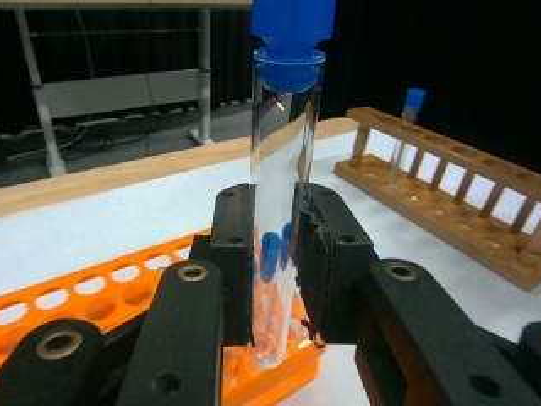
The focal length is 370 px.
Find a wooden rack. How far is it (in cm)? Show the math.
Location: (514, 252)
Edge pixels: (441, 237), (476, 149)
Size in the image = sqrt((476 - 441)**2 + (237 - 149)**2) = 95 px
Physical size ~ 9.0 cm
Depth = focal length * physical size / size in the image = 370 * 9.0 / 95 = 35.1 cm
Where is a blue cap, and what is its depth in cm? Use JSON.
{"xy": [415, 95], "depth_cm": 36.0}
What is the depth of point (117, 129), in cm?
209.6
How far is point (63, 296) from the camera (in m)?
0.280
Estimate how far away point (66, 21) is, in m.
1.681
